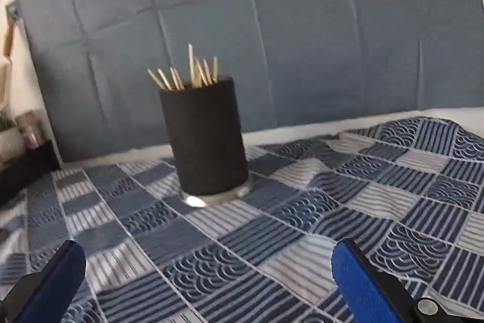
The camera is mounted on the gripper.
<question>Is the dark holder at (203,123) sitting left or right of the small potted plant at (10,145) in the photo?</question>
<answer>right</answer>
<question>Is the dark holder at (203,123) narrow enough to fit between fingers that open to 5 cm?</question>
<answer>no</answer>
<question>Does the dark holder at (203,123) lie closer to the camera than the small potted plant, or farther from it?</question>
<answer>closer</answer>
